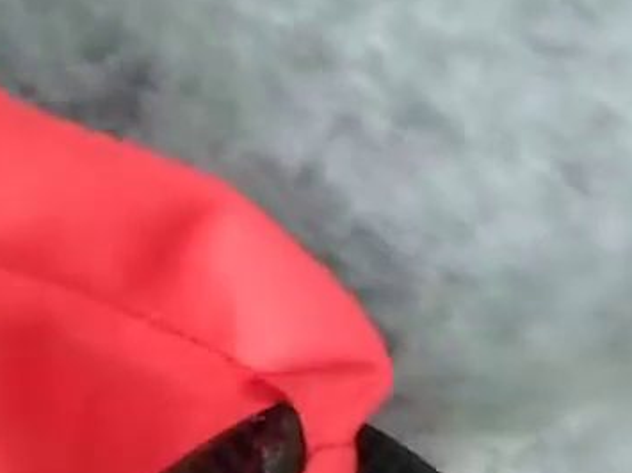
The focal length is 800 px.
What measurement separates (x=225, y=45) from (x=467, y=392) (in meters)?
0.07

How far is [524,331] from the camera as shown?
11.9 centimetres

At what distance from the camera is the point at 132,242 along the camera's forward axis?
4.40 inches

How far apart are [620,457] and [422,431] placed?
33 millimetres

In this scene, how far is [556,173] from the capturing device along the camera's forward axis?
0.10 m

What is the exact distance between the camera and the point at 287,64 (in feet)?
0.34

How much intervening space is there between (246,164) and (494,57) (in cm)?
3.6

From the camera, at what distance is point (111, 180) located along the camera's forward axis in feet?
0.36

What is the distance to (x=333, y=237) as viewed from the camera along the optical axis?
11.5 cm

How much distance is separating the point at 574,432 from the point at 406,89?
0.07 meters

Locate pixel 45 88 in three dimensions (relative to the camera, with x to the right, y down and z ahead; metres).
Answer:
(-0.035, -0.019, 0.110)

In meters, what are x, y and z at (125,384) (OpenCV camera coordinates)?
(-0.029, 0.023, 0.123)

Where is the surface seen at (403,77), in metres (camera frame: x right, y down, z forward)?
(0.011, -0.020, 0.102)

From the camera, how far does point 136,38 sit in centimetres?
10.5

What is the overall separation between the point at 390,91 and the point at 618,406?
6.3cm

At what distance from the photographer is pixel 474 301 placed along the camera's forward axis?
11.8 centimetres

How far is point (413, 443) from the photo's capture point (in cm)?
13.4

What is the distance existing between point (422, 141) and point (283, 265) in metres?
0.03
